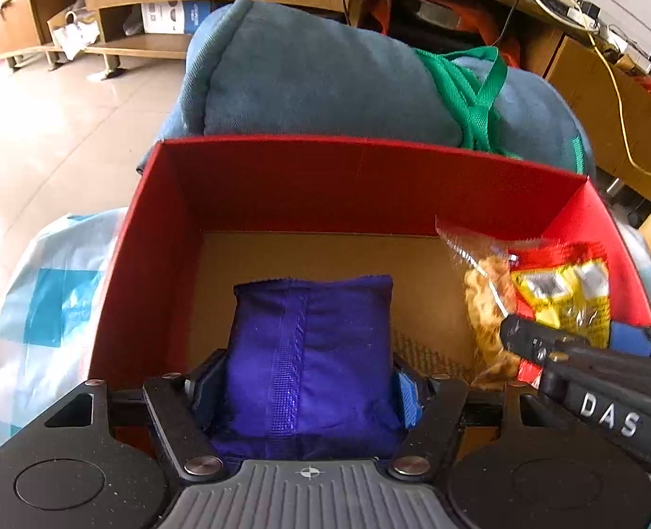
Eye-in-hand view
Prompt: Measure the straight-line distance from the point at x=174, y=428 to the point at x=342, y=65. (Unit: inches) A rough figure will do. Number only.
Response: 9

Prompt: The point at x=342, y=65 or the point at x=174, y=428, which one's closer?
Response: point at x=174, y=428

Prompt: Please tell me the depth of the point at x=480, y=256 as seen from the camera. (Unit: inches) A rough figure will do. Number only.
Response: 8

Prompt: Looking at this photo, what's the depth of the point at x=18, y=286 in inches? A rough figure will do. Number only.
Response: 7

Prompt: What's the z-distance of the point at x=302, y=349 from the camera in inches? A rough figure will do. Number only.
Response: 5

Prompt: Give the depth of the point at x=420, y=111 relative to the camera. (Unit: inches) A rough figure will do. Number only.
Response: 9

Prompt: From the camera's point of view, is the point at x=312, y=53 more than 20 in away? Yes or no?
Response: No.

